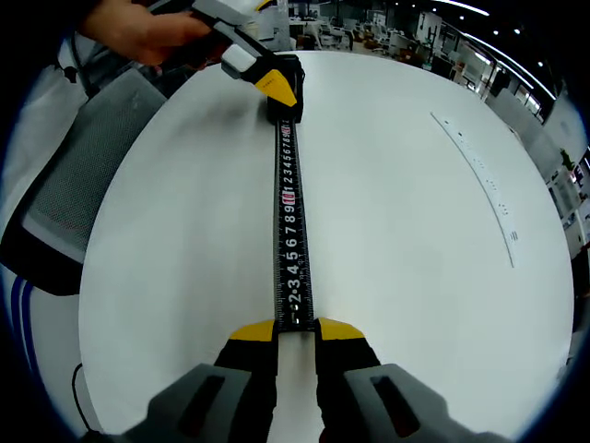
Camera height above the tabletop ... 14.4 centimetres.
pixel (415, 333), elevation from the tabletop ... 0.0 centimetres.
